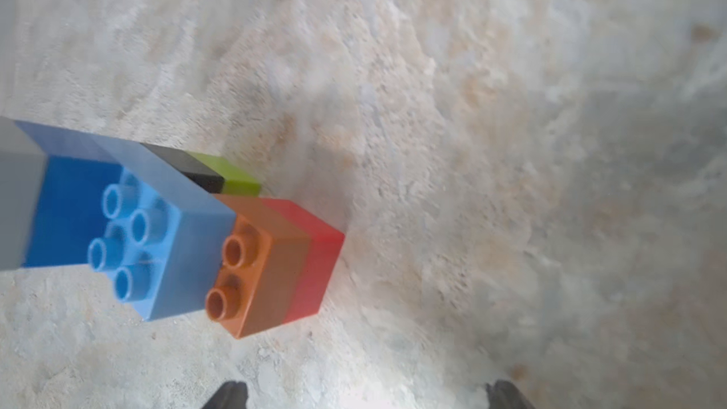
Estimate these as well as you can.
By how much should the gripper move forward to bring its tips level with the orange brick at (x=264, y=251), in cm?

2.9cm

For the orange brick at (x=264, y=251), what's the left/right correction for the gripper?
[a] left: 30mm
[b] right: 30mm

[a]

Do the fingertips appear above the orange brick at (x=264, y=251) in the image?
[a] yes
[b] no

[b]

